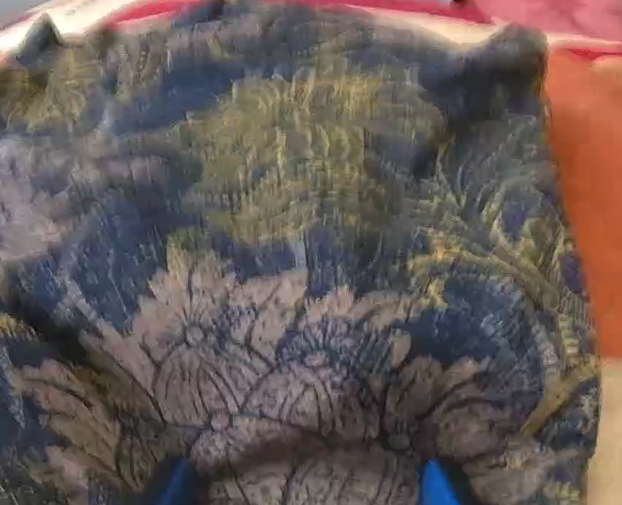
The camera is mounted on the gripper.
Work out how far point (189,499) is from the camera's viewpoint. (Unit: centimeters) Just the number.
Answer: 9.5
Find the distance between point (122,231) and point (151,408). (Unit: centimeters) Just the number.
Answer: 5.9
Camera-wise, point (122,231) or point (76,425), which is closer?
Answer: point (76,425)
